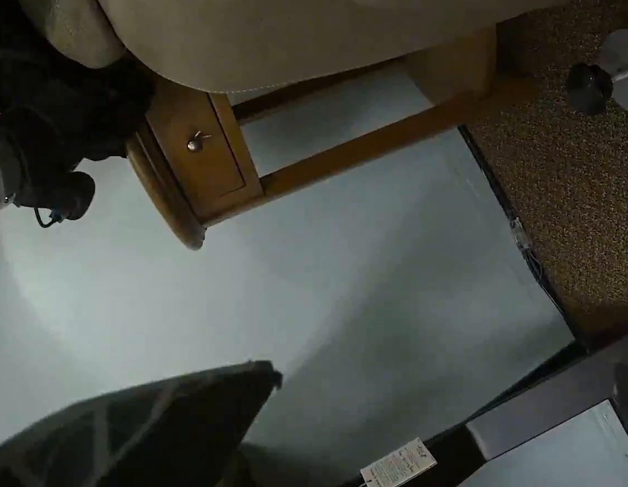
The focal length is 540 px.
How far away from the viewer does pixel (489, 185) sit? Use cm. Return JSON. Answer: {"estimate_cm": 120.1}
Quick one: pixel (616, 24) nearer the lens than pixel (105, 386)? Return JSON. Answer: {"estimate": true}
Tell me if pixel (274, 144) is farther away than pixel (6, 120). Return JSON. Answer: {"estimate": true}
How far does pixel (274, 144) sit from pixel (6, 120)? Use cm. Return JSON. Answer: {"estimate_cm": 74.5}
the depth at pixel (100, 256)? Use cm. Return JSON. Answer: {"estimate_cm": 115.9}
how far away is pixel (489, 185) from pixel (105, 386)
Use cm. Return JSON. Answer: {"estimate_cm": 90.8}
